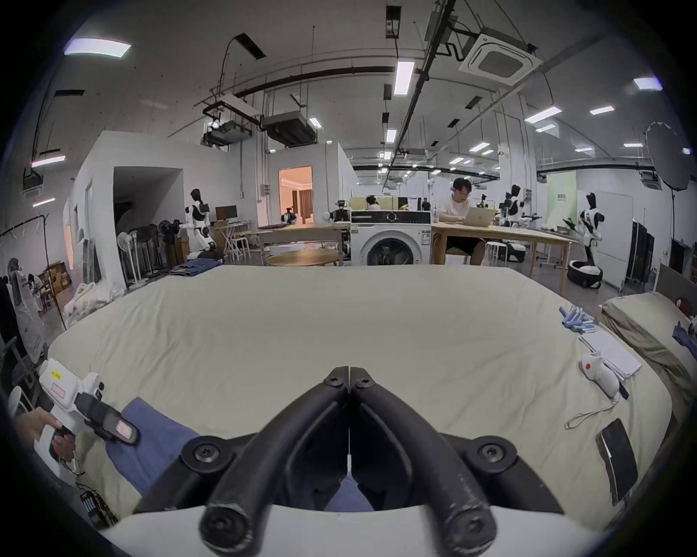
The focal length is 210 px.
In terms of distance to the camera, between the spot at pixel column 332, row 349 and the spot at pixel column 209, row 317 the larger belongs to the spot at pixel column 209, row 317.
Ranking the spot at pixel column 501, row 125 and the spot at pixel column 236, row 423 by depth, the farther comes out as the spot at pixel column 501, row 125.
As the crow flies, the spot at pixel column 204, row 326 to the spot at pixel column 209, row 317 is 0.055 m.
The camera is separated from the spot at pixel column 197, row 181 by 3.909 m.
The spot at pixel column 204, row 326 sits 0.456 m from the camera.
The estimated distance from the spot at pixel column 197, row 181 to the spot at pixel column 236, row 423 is 5.828 m.
